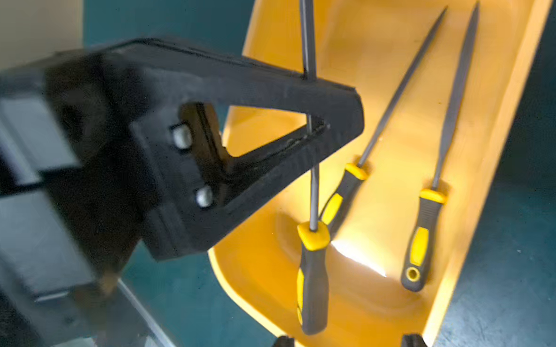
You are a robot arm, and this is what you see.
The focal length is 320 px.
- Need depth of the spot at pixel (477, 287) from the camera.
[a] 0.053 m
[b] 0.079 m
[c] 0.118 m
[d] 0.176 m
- d
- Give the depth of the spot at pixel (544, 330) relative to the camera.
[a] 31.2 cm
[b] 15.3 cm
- b
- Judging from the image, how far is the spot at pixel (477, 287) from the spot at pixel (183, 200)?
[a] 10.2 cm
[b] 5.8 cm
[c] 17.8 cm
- c
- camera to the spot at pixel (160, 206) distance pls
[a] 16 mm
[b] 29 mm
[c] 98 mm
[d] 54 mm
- c
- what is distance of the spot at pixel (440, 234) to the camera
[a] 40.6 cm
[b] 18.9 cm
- b
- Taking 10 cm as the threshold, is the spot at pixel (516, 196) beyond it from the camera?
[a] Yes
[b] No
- a
